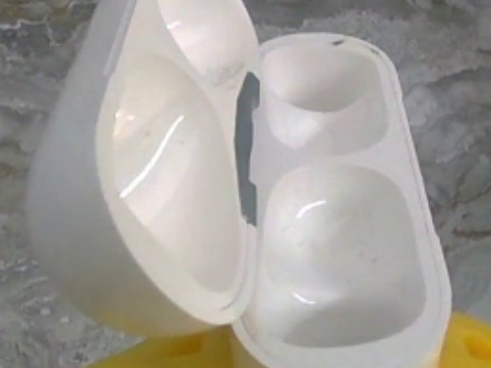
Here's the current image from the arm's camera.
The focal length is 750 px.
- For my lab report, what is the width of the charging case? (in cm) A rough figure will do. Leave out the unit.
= 4
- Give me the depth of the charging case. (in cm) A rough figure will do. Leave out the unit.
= 7
